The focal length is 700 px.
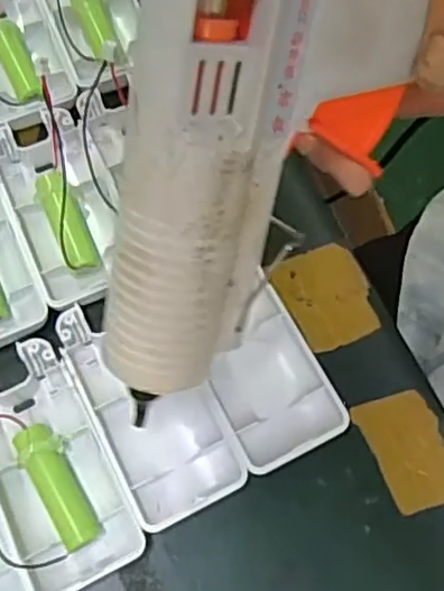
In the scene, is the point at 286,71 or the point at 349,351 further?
the point at 349,351

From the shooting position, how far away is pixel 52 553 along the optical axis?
26.5cm

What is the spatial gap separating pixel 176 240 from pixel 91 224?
0.117 m

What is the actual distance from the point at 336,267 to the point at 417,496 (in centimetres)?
9.9

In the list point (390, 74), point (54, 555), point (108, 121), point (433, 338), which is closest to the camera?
point (390, 74)

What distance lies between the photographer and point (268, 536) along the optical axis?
28.0 centimetres

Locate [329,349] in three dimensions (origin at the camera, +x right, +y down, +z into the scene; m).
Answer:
(0.045, 0.023, 0.304)

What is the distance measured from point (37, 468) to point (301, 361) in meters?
0.113

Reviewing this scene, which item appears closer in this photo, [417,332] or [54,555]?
[54,555]

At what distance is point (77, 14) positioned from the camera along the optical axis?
0.345 metres

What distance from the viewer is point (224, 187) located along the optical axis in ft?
0.675

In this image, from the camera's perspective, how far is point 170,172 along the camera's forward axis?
20.1 cm

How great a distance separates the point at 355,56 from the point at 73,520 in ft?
0.630

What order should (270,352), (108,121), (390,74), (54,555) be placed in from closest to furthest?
(390,74) < (54,555) < (270,352) < (108,121)

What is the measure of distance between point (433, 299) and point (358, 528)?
141 mm

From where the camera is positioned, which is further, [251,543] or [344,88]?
[251,543]

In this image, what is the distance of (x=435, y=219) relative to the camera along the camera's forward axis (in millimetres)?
412

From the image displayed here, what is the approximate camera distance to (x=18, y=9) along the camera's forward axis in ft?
1.160

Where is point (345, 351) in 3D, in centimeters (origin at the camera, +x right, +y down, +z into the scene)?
(5.2, 2.4, 30.3)

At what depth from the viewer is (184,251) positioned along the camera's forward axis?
21.3cm

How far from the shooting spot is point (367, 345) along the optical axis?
303 mm

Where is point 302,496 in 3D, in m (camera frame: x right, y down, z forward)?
(0.032, 0.080, 0.285)

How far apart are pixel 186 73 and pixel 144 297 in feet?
0.234
